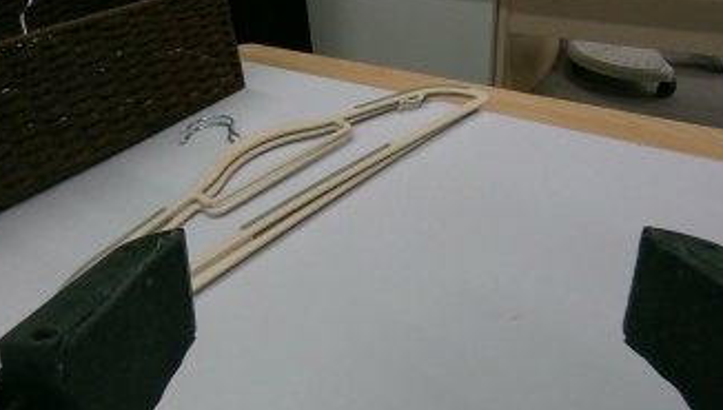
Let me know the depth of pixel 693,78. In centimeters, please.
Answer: 177.4 cm
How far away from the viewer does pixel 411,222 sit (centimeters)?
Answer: 34.5 cm
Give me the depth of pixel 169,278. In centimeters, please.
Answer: 8.3 cm
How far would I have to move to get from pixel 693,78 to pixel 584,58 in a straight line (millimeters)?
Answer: 414 mm
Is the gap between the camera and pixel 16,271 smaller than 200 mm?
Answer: No
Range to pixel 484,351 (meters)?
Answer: 0.253 m
